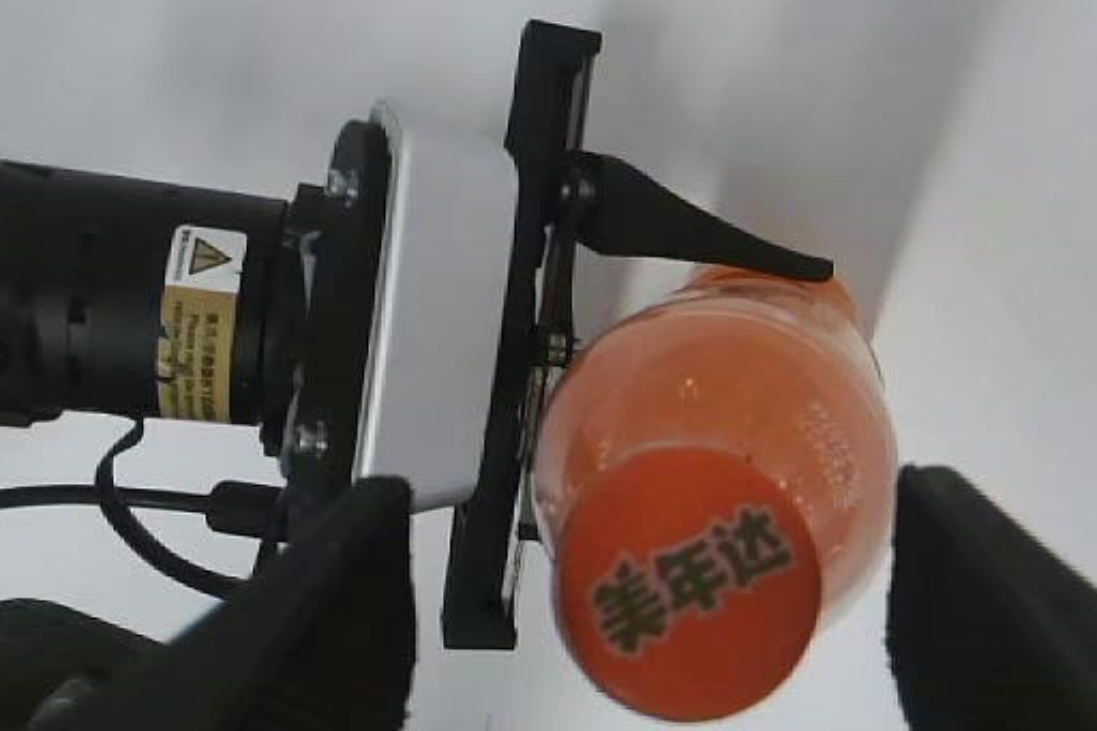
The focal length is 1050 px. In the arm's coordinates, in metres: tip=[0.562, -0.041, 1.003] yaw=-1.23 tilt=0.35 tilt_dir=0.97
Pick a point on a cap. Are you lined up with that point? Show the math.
Cap: at (688, 620)
Going straight down, the gripper lands at: (654, 551)
Error right in the picture ≈ 0.006 m
Error up in the picture ≈ -0.004 m
Picture right, in the arm's axes = (cos(yaw), sin(yaw)) = (cos(-1.23), sin(-1.23)) = (0.334, -0.942)
Picture up, in the arm's axes = (-sin(yaw), cos(yaw)) = (0.942, 0.334)
Move = error right × picture right + error up × picture up = 0.006 × (0.334, -0.942) + (-0.004) × (0.942, 0.334) = (-0.002, -0.007) m
Goal = tip + move = (0.562, -0.041) + (-0.002, -0.007) = (0.560, -0.048) m
Length of the move = √((-0.002)² + (-0.007)²) = 0.007 m
Lined up (within 0.02 m)? 0.007 < 0.02, so yes
